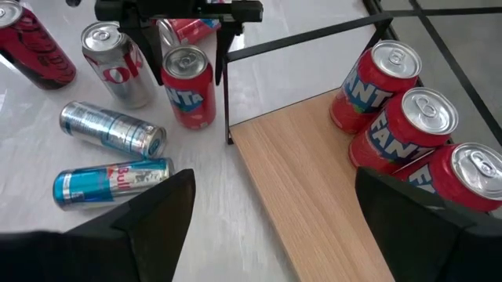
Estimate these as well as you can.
To pick up the red Fanta can, how wide is it across (m)? Leave out the unit. 0.060
From the image, estimate how long the red Fanta can really is. In m, please. Leave out the unit. 0.122
Camera-to-thin dark upright rail range (m)? Leave out the unit. 0.284
how far away is the thin dark upright rail @ (x=226, y=95) from the red Fanta can @ (x=187, y=86)
In m, please. Leave out the unit. 0.053
